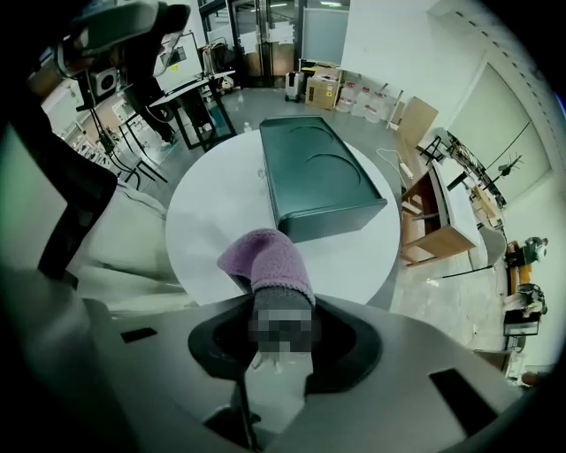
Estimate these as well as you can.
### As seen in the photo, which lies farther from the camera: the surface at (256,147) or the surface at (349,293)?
The surface at (256,147).

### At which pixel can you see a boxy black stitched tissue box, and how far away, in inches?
I don't see a boxy black stitched tissue box.

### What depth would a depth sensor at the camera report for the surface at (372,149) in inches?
52.6 in.

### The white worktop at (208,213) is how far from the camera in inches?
9.2 in.

